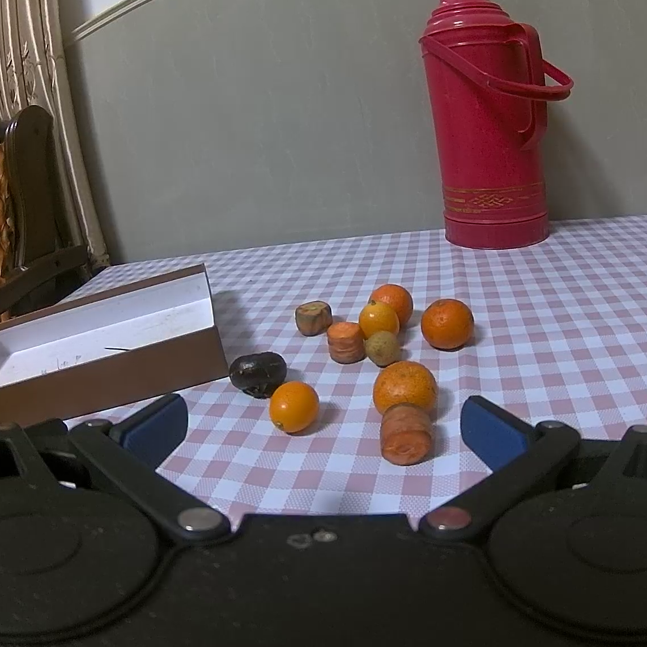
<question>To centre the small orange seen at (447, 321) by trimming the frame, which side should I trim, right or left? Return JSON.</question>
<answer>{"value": "left"}</answer>
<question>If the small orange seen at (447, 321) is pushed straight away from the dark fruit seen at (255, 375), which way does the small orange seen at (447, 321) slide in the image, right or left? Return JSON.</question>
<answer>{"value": "right"}</answer>
